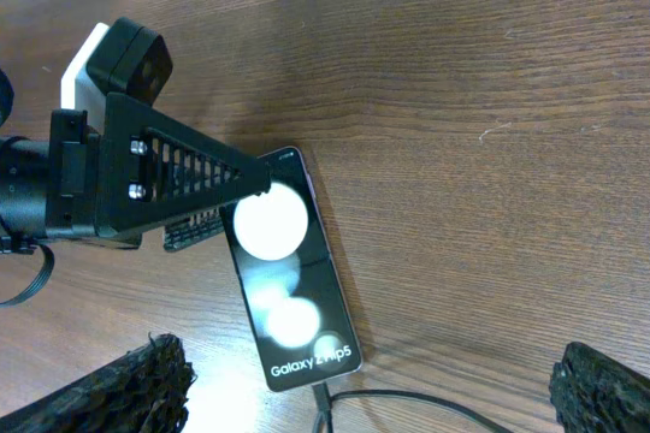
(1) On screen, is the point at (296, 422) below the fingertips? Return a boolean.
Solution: True.
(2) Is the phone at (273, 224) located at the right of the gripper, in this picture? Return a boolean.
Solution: false
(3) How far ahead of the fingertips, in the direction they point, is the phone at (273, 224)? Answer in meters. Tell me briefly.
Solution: Approximately 0.18m.
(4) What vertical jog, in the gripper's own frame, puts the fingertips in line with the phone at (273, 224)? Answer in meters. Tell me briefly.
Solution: It's 0.05m down in the gripper's frame.
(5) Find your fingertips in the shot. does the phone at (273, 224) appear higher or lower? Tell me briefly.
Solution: In the shot, the phone at (273, 224) appears higher than the fingertips.
